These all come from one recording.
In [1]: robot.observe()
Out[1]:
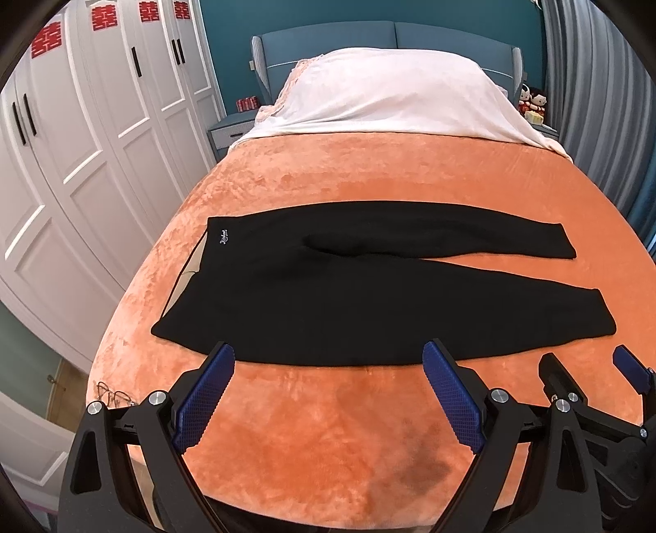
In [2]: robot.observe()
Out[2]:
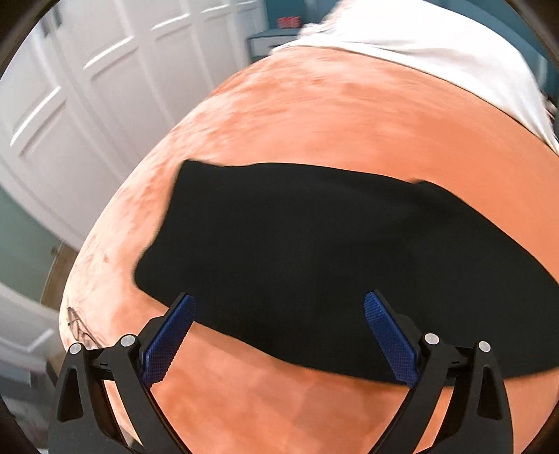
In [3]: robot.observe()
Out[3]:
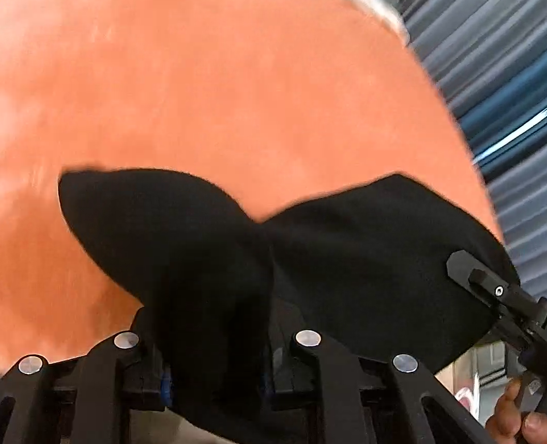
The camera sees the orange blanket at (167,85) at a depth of 43 cm.
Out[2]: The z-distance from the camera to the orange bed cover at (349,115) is 35 cm.
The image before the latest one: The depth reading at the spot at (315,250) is 22 cm.
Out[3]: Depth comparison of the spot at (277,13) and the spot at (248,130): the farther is the spot at (277,13).
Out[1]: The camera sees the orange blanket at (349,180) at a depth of 67 cm.
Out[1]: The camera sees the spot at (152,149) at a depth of 106 cm.
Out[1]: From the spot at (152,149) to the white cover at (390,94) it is 129 cm.
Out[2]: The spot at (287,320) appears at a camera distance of 19 cm.
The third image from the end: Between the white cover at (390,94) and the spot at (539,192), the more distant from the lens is the white cover at (390,94).
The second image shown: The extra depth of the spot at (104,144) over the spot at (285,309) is 44 cm.
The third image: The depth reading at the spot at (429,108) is 106 cm.
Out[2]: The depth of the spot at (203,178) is 29 cm.
